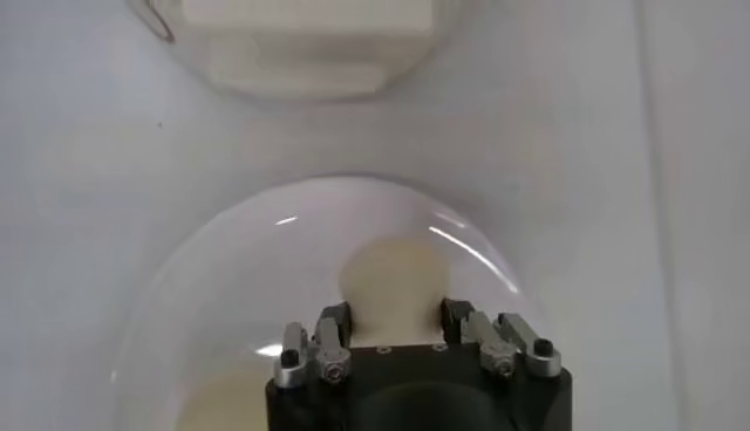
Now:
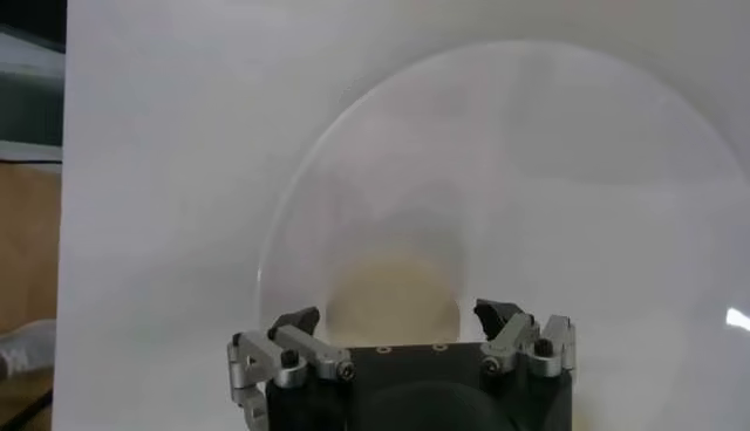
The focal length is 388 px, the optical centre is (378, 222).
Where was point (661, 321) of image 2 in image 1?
hidden
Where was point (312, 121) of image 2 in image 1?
[148, 262]
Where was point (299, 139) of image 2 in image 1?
[139, 279]
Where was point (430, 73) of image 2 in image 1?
[235, 212]
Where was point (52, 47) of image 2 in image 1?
out of view
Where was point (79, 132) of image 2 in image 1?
out of view
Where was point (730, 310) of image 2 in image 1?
hidden
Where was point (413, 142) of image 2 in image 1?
[232, 266]
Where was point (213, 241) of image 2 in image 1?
[71, 379]
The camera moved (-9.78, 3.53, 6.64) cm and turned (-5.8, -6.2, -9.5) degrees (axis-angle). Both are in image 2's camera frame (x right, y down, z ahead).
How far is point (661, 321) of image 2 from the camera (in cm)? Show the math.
Match in image 1: hidden, so can't triangulate
Depth ≈ 25.7 cm
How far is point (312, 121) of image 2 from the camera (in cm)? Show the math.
Match in image 1: (148, 262)
Lens distortion: small
With the camera's turn undone = (148, 262) rotated by (5.8, 6.2, 9.5) degrees = (201, 189)
Disparity in x = 201 - 312 = -111 px
Pixels from centre = 201 - 378 = -177 px
Depth = (focal length * move right - pixels from centre * move ahead) / disparity = (388 * (-9.78) - (-177) * 6.64) / (-111) = (-3794.64 - (-1175.28)) / (-111) = -2619.36 / (-111) = 23.6 cm
